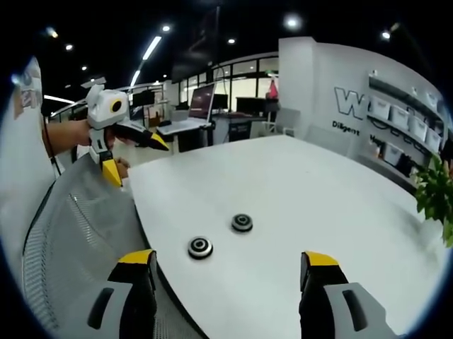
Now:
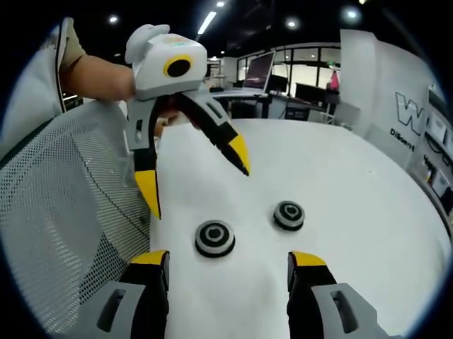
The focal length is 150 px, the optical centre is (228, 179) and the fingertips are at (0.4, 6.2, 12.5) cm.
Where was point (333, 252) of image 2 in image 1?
[283, 244]
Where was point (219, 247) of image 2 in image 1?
[204, 251]
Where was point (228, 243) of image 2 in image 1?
[209, 248]
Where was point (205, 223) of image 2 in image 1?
[192, 239]
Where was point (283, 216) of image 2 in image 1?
[238, 224]
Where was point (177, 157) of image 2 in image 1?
[144, 196]
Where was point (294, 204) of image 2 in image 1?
[244, 215]
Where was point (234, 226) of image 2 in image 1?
[208, 236]
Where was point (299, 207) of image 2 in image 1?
[248, 216]
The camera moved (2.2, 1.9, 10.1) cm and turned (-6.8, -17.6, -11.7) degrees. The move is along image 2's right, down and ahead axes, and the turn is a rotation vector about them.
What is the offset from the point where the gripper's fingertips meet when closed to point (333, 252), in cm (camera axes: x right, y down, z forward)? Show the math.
Match in image 1: (283, 244)
Lens distortion: too large to triangulate
Estimated depth: about 14.4 cm
Right of the camera: about 13.7 cm
Down from the camera: about 9.6 cm
Offset = (right, down, depth) - fingertips = (13.7, 9.6, 14.4) - (0.4, 6.2, 12.5) = (13.3, 3.4, 1.9) cm
Would the fingertips close on that exact spot? no
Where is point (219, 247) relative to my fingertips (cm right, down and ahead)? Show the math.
Match in image 1: (204, 251)
Lens distortion: too large to triangulate
Estimated depth: about 14.1 cm
Right of the camera: about -0.9 cm
Down from the camera: about 6.9 cm
Offset = (right, down, depth) - fingertips = (-0.9, 6.9, 14.1) - (0.4, 6.2, 12.5) = (-1.3, 0.7, 1.6) cm
Would the fingertips close on that exact spot? no
